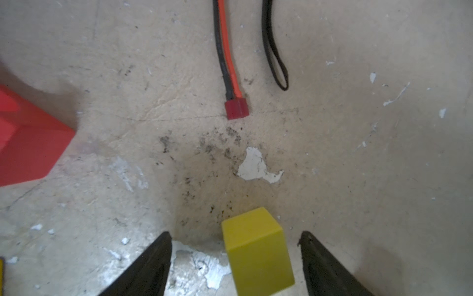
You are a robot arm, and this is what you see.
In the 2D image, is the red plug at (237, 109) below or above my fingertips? above
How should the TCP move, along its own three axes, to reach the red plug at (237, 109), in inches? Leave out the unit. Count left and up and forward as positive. [-0.1, +2.4, +1.5]
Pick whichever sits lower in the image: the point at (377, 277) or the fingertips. the point at (377, 277)
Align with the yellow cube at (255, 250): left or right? right
